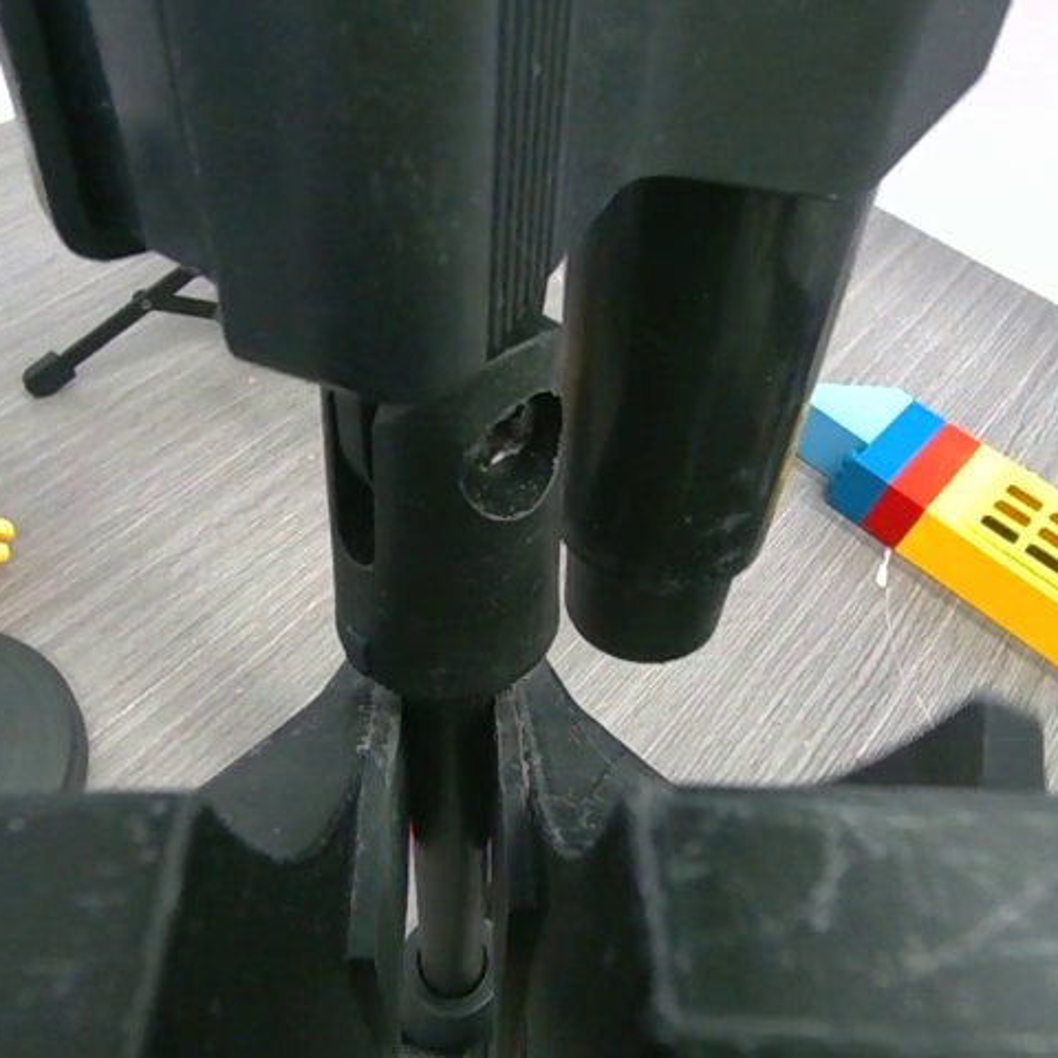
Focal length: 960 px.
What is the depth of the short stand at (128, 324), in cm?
43.0
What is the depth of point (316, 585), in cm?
39.8
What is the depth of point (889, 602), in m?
0.432
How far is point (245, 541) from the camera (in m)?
0.407
